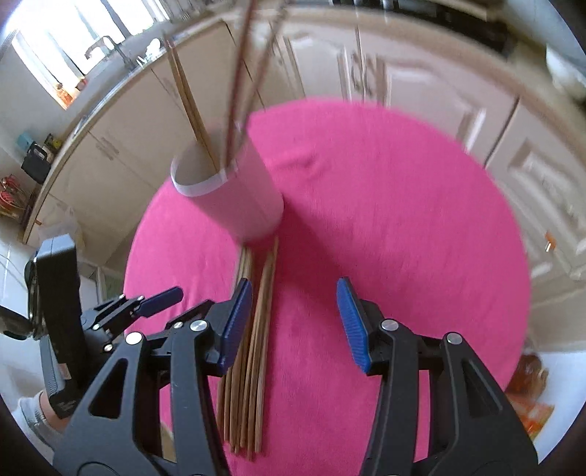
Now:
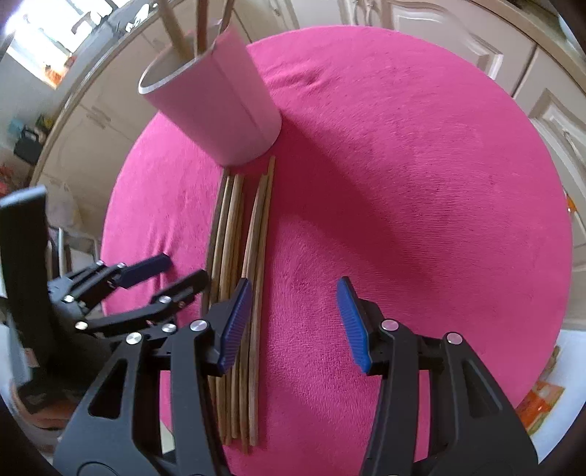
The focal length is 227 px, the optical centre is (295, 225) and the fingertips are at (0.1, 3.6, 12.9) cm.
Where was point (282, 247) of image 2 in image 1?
[284, 308]
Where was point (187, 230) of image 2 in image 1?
[208, 287]
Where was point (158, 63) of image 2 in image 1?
[187, 157]
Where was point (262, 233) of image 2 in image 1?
[269, 296]
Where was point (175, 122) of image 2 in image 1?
[202, 209]
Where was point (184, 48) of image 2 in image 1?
[209, 146]
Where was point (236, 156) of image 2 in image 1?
[248, 232]
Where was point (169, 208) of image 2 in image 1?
[191, 267]
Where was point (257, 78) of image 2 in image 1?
[265, 175]
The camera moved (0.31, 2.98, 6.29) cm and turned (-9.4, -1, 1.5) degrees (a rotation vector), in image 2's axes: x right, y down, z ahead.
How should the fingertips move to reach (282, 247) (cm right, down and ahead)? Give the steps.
Same point in image 1: (284, 308)
Lens distortion: too large to triangulate
Estimated depth ≈ 16.1 cm
Right of the camera = (x - centre x) × depth / focal length = (282 - 295) × 16.1 / 227 = -0.9 cm
Down from the camera = (y - centre y) × depth / focal length = (247 - 225) × 16.1 / 227 = 1.6 cm
From the fingertips = (right, down, depth) - fingertips = (-0.9, 1.6, 16.1) - (0.1, 3.6, 12.9) = (-1.0, -2.0, 3.2) cm
If I closed now, would that point be between the fingertips? no
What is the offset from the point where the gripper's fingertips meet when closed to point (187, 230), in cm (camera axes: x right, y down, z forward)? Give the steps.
Same point in image 1: (208, 287)
Lens distortion: small
Without the rotation = (208, 287) rotated by (9.4, 1, -1.5) degrees = (216, 250)
Disparity in x = 216 - 187 = 29 px
Pixels from centre = 216 - 295 = -79 px
Depth = (focal length × move right - pixels from centre × move ahead) / disparity = (227 × 0.31 - (-79) × 6.29) / 29 = (70.37 - (-496.91)) / 29 = 567.28 / 29 = 19.6 cm
Right of the camera ≈ -10.1 cm
Down from the camera ≈ 0.4 cm
From the fingertips = (right, down, depth) - fingertips = (-10.1, 0.4, 19.6) - (0.1, 3.6, 12.9) = (-10.2, -3.2, 6.7) cm
If I closed now, would that point be between the fingertips? no
